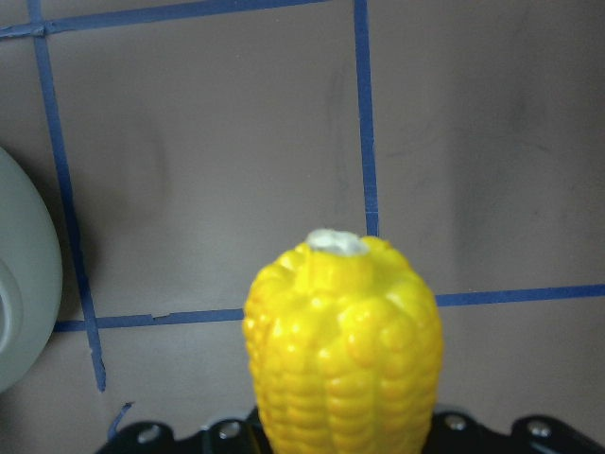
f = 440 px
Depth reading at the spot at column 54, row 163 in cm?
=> Somewhere near 34.6 cm.
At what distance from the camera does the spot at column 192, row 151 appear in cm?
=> I'd say 33.9 cm.
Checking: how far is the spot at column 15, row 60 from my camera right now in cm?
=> Somewhere near 33.2 cm.
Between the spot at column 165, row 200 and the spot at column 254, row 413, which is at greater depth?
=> I'd go with the spot at column 165, row 200.
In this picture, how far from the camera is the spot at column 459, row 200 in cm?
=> 33.5 cm or so.
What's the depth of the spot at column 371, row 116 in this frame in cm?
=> 32.6 cm from the camera.
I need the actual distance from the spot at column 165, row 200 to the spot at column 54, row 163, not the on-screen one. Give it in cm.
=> That's roughly 9.3 cm.
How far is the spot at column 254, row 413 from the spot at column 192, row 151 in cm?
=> Straight line: 25.7 cm.
